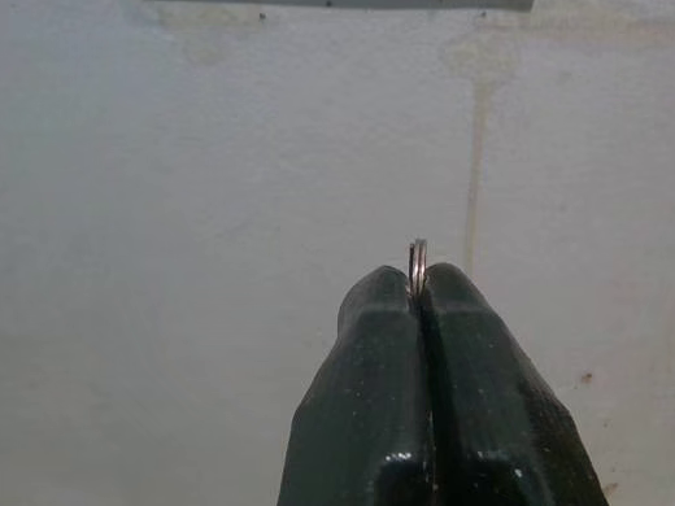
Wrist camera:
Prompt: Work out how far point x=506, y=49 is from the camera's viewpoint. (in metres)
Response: 0.400 metres

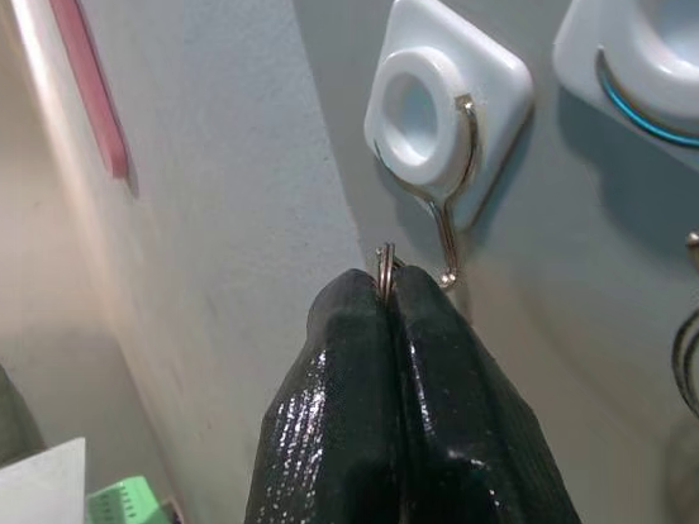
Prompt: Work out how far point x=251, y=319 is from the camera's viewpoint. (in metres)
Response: 0.315 metres

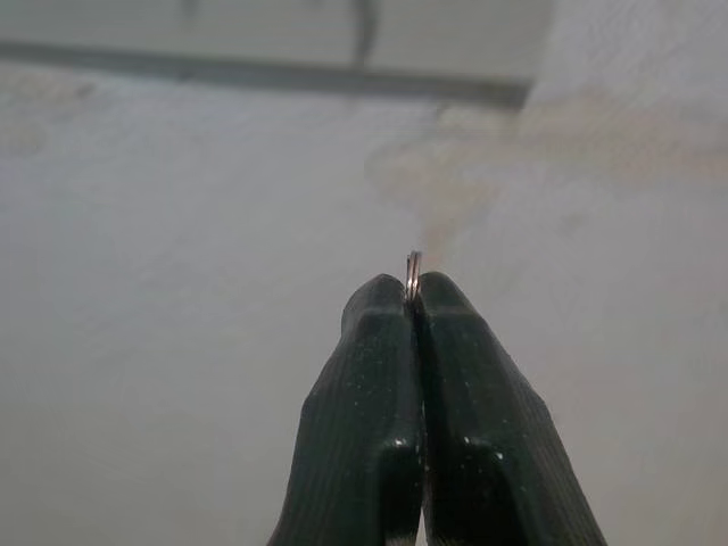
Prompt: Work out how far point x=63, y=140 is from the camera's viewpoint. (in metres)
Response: 0.271 metres

